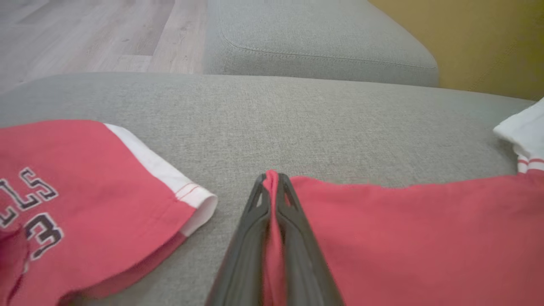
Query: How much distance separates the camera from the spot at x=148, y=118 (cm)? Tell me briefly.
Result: Roughly 17.6 centimeters from the viewpoint.
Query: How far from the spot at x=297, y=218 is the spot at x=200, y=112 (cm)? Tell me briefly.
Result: Roughly 15.0 centimeters in a straight line.
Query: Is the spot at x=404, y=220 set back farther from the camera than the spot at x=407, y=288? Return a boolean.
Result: true
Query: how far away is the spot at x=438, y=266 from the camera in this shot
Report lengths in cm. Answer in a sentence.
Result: That's 12.4 centimeters.
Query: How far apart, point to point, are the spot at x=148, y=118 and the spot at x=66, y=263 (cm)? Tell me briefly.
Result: Close to 12.2 centimeters.
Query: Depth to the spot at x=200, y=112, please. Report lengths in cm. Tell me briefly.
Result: Roughly 18.9 centimeters.
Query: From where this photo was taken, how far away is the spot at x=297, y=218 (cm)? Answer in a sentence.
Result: That's 7.8 centimeters.
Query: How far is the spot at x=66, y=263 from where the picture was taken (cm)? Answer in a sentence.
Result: The spot at x=66, y=263 sits about 8.7 centimeters away.
